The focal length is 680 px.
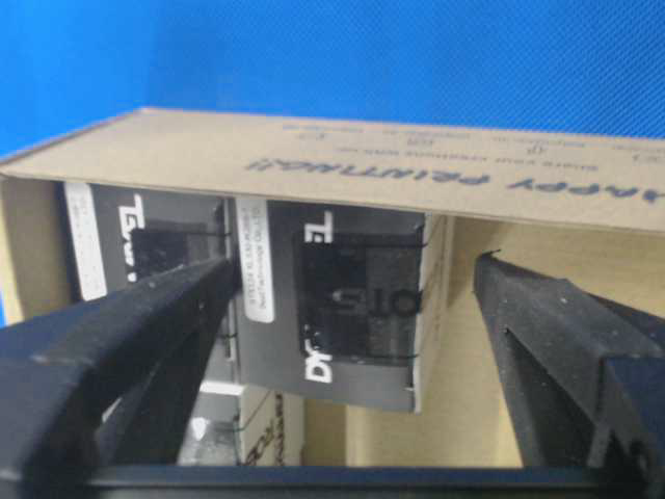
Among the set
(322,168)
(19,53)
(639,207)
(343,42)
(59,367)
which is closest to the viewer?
(59,367)

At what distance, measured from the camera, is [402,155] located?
165 mm

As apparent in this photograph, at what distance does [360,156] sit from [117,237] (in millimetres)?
66

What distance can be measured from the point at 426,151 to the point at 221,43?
2.94 inches

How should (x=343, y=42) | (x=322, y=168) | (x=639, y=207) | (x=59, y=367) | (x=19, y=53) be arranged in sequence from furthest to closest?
(x=19, y=53) > (x=343, y=42) > (x=322, y=168) > (x=639, y=207) > (x=59, y=367)

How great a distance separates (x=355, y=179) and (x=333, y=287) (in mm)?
28

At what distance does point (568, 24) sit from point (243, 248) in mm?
100

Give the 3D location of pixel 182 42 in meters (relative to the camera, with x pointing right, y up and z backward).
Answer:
(-0.044, 0.065, -0.204)

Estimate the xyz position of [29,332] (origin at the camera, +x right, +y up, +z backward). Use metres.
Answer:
(-0.044, -0.011, -0.100)

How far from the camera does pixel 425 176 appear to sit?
5.89 inches

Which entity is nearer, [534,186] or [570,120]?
[534,186]

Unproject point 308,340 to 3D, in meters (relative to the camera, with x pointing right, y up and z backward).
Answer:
(-0.005, -0.020, -0.170)

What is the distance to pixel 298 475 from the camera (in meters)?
0.075

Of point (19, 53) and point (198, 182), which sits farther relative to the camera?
point (19, 53)

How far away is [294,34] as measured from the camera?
0.193 m

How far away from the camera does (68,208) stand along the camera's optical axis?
0.577 ft

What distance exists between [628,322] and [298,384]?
0.303 ft

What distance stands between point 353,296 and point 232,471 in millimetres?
89

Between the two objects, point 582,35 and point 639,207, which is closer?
point 639,207

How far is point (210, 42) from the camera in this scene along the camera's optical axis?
201mm

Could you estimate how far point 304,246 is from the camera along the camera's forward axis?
16.0cm

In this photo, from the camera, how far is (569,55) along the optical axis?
0.174 meters

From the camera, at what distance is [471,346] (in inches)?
8.51
